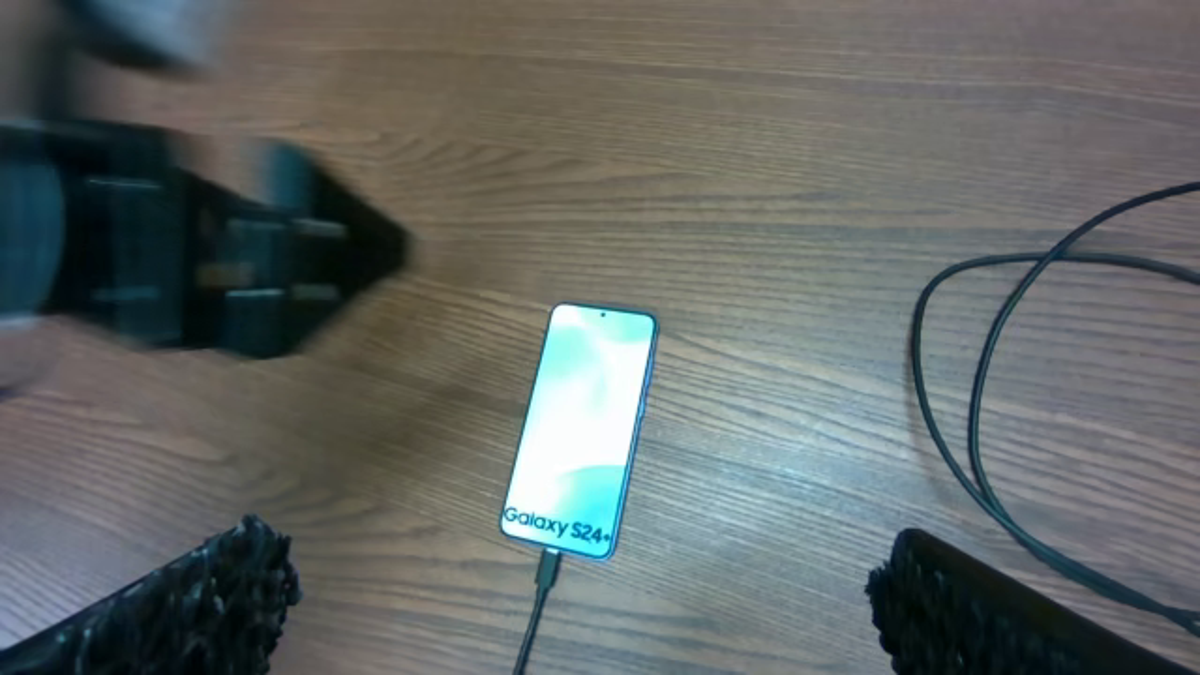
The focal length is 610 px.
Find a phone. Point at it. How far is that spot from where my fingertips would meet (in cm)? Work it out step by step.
Where the fingertips would meet: pixel (593, 558), depth ≈ 9.5 cm
Phone: pixel (565, 503), depth ≈ 37.9 cm
Ahead = object depth - fingertip depth = 37.9 - 9.5 = 28.4 cm
Right of the fingertips ≈ -1.8 cm
Down from the fingertips ≈ 7.0 cm
Distance = √(ahead² + right² + down²) = √(28.4² + (-1.8)² + 7.0²) = 29.3 cm
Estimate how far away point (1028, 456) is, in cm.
33.7
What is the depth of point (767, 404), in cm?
37.8
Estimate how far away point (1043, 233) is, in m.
0.373
